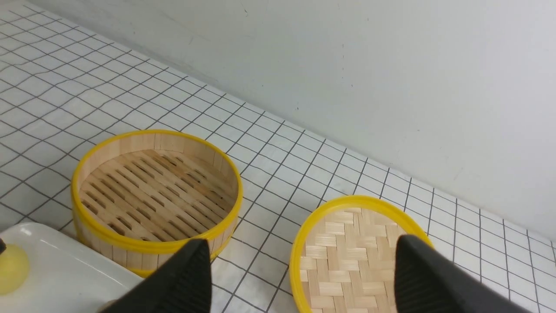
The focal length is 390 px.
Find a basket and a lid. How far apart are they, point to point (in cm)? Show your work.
Basket: at (157, 192), depth ≈ 57.9 cm
Lid: at (342, 262), depth ≈ 56.1 cm
Offset in the image plane ≈ 28.6 cm
Depth offset = 57.9 − 56.1 = 1.8 cm
Straight-line distance = √(offset in the image plane² + depth offset²) = √(28.6² + 1.8²) = 28.7 cm
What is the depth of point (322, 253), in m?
0.556
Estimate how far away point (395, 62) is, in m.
0.707
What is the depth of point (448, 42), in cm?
65.5
